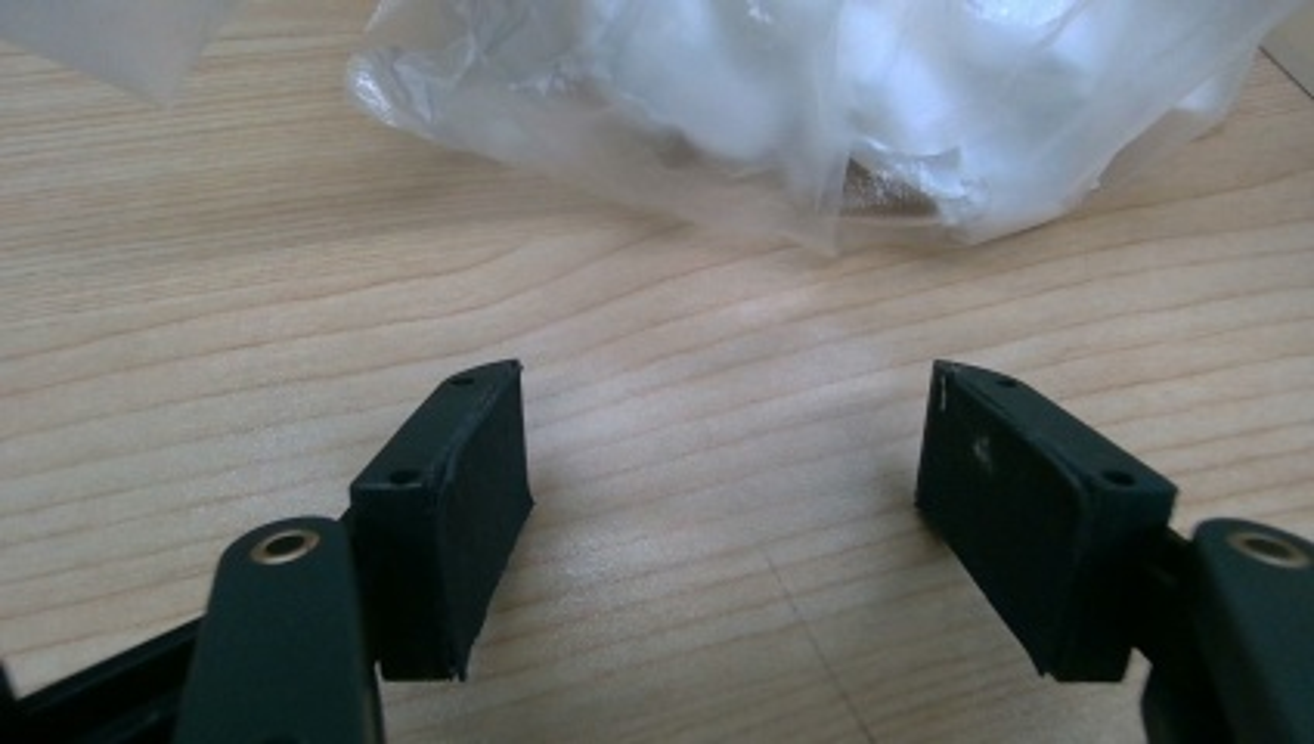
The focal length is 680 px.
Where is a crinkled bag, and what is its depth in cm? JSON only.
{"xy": [832, 122], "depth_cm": 10.9}
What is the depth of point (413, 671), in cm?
6.8
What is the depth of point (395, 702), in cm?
8.9
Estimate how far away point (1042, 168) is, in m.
0.11
